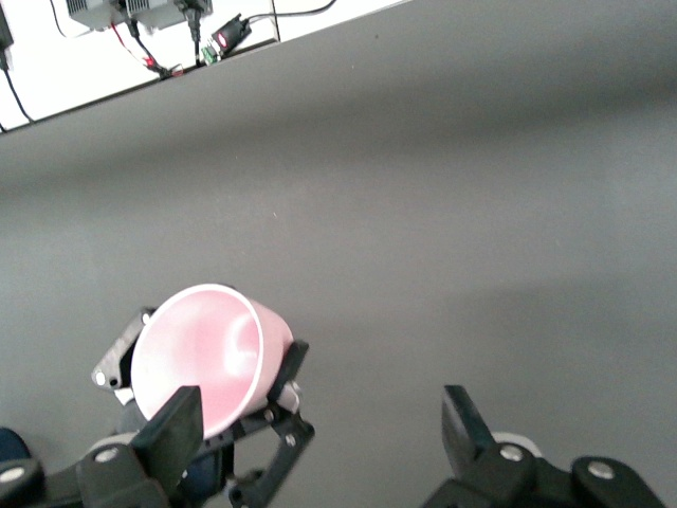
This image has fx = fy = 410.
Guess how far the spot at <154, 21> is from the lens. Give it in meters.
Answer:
Depth: 0.636 m.
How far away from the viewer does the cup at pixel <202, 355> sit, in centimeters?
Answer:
Around 27.1 cm.
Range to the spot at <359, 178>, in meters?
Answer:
The spot at <359, 178> sits about 0.577 m away.
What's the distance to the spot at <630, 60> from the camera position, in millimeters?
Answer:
Around 466 mm.
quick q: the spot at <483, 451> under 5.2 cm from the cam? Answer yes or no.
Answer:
No
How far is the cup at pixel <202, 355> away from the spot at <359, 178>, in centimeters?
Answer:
Best guess: 37.2 cm.
